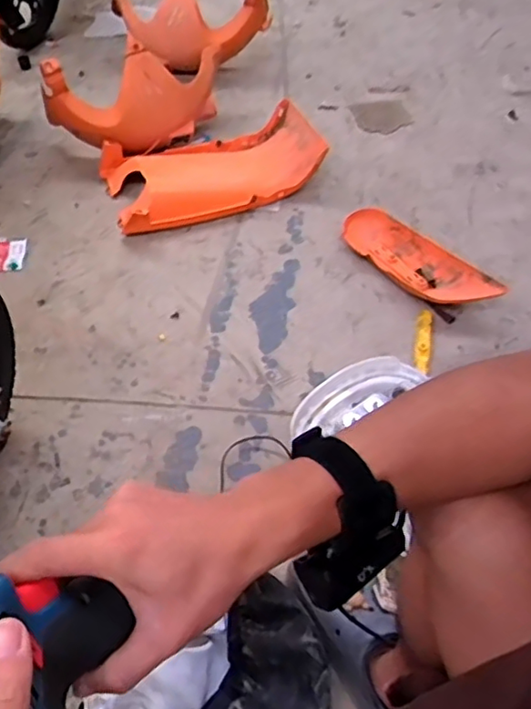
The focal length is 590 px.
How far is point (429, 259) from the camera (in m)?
1.087
